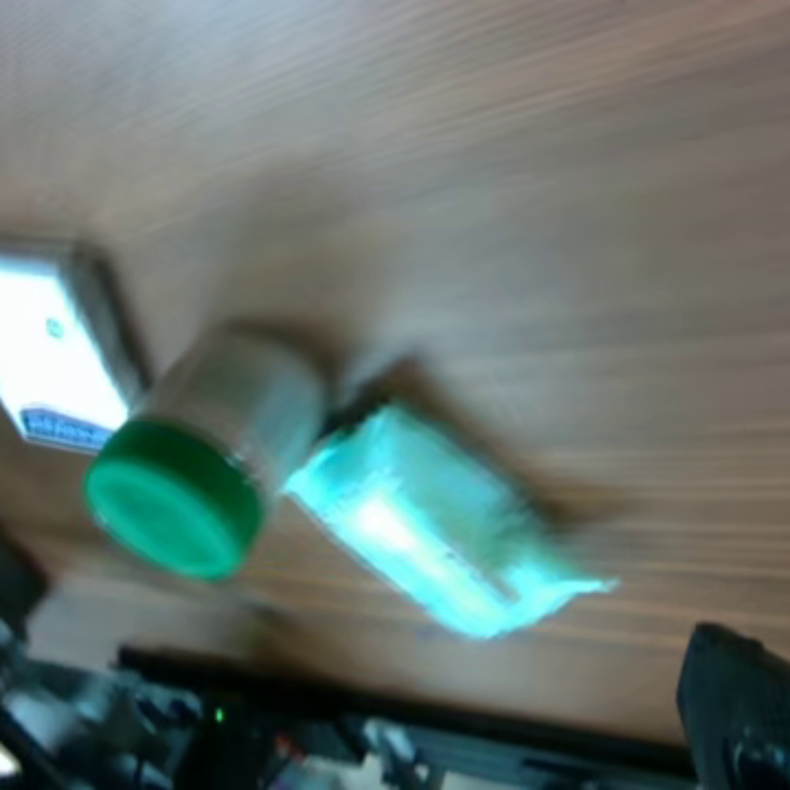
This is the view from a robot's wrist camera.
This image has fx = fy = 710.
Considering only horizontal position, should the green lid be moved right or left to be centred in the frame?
right
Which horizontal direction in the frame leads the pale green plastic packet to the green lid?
left
